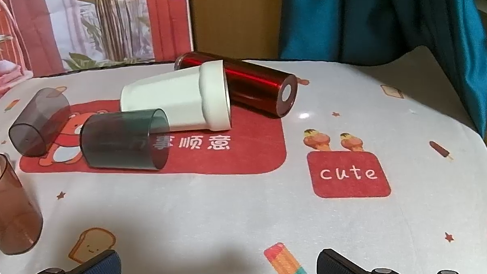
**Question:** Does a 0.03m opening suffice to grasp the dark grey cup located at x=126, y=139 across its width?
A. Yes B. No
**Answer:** B. No

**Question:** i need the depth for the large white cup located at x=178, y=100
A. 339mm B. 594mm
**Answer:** A. 339mm

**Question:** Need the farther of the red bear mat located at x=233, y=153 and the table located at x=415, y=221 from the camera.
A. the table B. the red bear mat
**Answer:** B. the red bear mat

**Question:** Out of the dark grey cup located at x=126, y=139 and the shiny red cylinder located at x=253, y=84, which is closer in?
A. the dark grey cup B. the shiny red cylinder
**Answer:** A. the dark grey cup

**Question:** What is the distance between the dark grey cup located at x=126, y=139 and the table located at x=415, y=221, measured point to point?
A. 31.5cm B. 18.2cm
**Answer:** A. 31.5cm

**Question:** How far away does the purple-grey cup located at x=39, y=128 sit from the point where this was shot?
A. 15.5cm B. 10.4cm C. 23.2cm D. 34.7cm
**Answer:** D. 34.7cm

